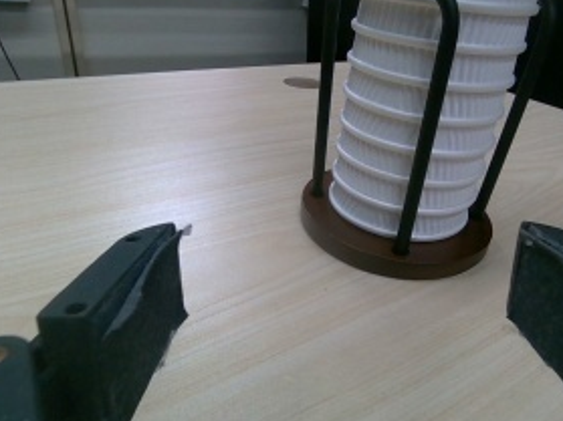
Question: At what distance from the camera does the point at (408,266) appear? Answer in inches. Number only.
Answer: 8.0

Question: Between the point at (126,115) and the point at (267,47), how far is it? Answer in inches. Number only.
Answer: 61.1

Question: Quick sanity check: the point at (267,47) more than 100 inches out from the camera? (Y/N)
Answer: N.

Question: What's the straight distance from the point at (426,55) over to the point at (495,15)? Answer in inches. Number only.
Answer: 1.1

